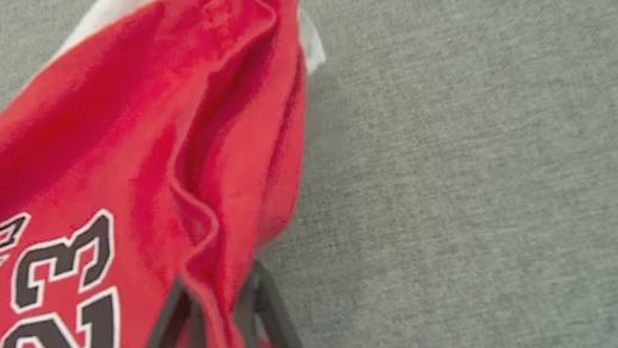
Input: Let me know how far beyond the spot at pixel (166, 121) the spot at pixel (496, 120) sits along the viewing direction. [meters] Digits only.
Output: 0.029
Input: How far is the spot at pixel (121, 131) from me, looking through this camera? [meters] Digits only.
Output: 0.132
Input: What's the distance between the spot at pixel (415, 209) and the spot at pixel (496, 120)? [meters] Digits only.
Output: 0.031
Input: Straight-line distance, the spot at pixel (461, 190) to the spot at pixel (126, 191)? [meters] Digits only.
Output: 0.078
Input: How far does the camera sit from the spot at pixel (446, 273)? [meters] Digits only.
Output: 0.138
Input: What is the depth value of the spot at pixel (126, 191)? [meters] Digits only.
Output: 0.119
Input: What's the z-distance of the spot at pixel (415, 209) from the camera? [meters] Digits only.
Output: 0.146
